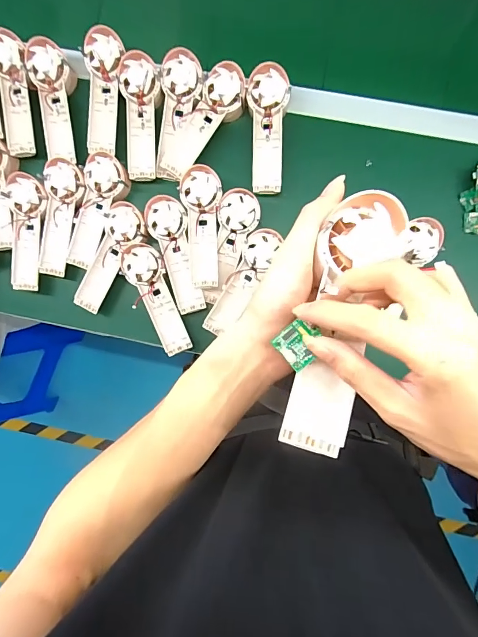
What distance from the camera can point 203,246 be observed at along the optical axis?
22.75 inches

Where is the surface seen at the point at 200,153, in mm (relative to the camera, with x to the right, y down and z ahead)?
(-58, -251, 590)

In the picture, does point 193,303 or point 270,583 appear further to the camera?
point 193,303

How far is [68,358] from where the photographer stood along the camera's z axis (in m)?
1.412

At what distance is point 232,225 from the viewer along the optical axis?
575 millimetres

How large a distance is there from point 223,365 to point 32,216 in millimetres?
499

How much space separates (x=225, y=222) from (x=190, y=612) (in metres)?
0.479

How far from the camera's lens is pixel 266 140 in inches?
22.68

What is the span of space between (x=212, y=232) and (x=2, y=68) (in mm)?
415

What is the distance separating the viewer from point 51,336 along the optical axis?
4.111 ft

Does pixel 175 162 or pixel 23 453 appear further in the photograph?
pixel 23 453

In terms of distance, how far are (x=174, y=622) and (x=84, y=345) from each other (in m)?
1.352

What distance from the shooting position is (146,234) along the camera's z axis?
596mm

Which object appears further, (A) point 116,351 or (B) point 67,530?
(A) point 116,351

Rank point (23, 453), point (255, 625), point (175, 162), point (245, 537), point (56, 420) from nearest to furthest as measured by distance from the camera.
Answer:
point (255, 625), point (245, 537), point (175, 162), point (56, 420), point (23, 453)

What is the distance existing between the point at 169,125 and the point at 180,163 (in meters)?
0.066

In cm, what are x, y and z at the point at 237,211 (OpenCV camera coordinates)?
(-0.2, -15.6, 56.7)

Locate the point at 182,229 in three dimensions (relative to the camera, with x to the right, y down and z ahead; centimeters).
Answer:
(-8.7, -13.6, 59.2)

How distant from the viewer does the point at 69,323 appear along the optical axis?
2.073 feet

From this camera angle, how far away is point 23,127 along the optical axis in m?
0.614

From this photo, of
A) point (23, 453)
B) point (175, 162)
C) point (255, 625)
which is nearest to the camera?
point (255, 625)

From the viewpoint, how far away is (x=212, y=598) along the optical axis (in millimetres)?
201

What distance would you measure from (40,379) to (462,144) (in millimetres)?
1316
